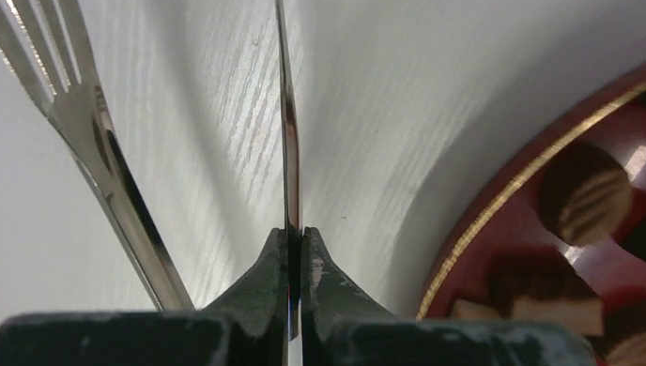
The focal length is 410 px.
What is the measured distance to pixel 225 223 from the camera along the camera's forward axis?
0.170 m

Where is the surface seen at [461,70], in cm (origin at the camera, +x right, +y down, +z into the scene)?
(4.6, -3.8, 13.9)

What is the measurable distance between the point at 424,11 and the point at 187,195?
112 mm

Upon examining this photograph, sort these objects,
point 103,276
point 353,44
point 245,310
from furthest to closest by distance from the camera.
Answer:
point 103,276, point 353,44, point 245,310

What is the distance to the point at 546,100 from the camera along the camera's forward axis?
142mm

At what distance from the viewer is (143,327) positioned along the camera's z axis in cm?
3.3

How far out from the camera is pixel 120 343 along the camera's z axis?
3.2 centimetres

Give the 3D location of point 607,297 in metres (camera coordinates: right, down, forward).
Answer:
(0.116, 0.047, 0.171)

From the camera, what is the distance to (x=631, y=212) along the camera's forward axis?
0.504ft

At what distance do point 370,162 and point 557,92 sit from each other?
0.067 metres

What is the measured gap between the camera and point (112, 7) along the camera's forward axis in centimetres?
13.5

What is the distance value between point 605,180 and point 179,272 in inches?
6.70

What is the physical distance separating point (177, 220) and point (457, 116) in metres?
0.119

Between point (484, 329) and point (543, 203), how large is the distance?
13.4cm

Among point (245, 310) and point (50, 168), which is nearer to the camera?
point (245, 310)

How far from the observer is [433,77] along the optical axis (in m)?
0.140

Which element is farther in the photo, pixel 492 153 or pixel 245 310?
pixel 492 153

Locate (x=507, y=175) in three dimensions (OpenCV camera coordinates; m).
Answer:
(0.061, -0.002, 0.138)

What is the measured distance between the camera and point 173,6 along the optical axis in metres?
0.134

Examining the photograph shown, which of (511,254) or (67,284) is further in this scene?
(67,284)

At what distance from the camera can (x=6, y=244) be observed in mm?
182

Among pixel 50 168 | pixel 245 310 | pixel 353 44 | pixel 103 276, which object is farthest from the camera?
pixel 103 276

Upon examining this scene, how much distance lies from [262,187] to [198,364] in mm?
132
